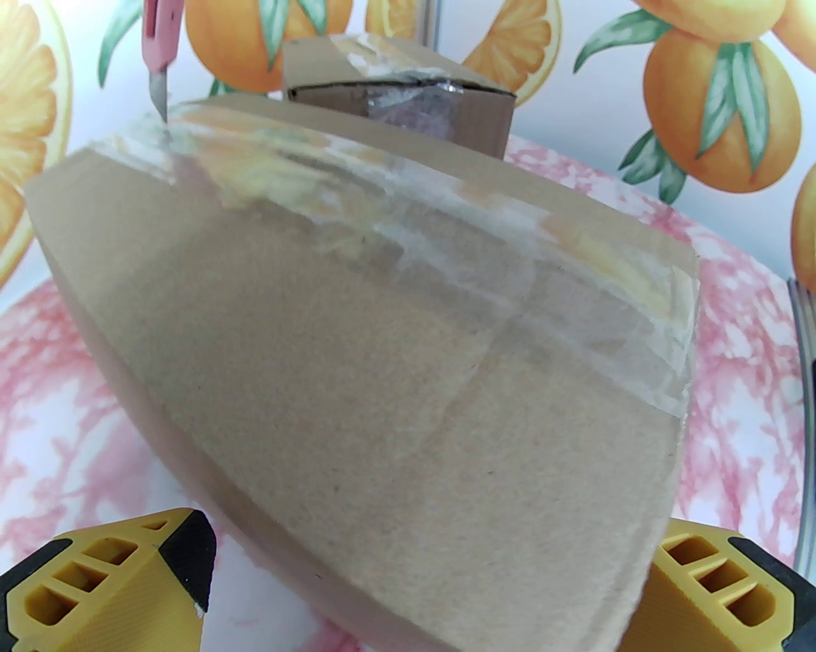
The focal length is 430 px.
As viewed by the camera, the blade at 160,95 sits, relative to the gripper fingers, on the left.
To reach the horizontal middle of the picture, the pink utility knife at 157,58 must slide right.
